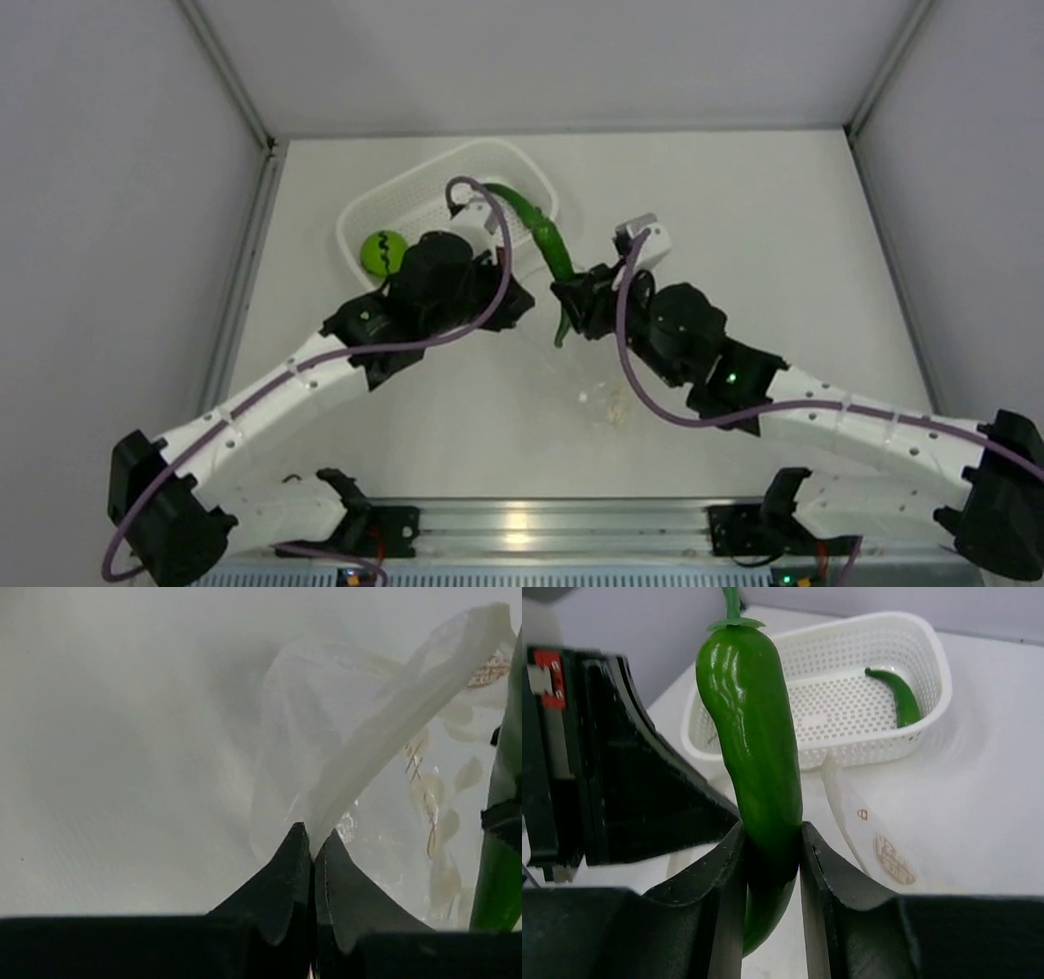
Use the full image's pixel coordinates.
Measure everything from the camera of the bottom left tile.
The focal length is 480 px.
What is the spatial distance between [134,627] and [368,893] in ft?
0.98

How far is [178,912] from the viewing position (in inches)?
13.16

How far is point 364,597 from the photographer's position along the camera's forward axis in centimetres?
40.2

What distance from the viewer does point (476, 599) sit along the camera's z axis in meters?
0.45

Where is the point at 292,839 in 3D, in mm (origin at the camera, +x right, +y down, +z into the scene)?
(8, 15, 128)

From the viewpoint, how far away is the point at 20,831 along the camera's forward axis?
1.002ft

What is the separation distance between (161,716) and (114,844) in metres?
0.09

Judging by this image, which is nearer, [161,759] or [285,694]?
[161,759]

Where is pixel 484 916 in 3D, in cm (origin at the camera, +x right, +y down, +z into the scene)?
(7.4, 4.4, 15.2)

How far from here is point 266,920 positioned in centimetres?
7.7

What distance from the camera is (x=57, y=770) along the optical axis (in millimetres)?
314

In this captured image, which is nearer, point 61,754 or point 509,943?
point 509,943

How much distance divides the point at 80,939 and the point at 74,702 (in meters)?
0.31

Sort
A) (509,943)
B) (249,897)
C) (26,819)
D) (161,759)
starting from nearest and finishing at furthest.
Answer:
(509,943), (249,897), (26,819), (161,759)

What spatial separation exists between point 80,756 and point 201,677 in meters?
0.10

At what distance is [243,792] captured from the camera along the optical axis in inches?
13.98

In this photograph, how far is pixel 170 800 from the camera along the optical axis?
0.34m
